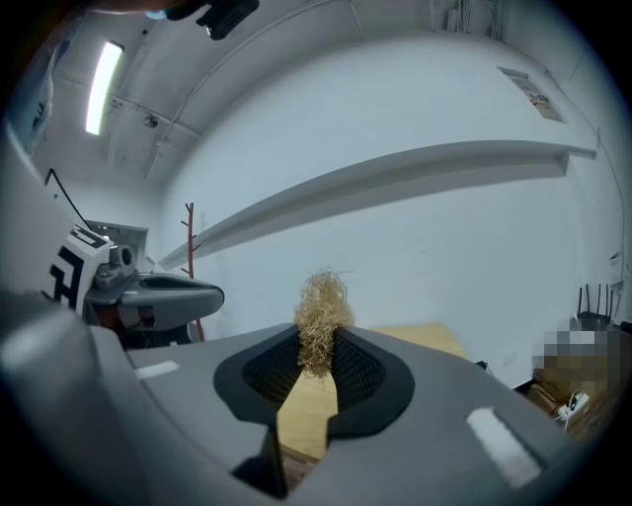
[INFO] the spot at pixel [239, 263] z-depth (m): 1.037
[INFO] camera range to the spot at pixel [228, 323] (m): 1.083
[INFO] Euclidean the spot at pixel [372, 241]–the spot at pixel [364, 249] (m): 0.053
[INFO] camera-to-spot at pixel [379, 153] distance (m): 0.531
[INFO] range to the spot at pixel [398, 168] (m): 0.607
[INFO] depth at the spot at pixel [364, 249] (m): 0.696
[INFO] the spot at pixel [200, 279] observed depth (m): 1.289
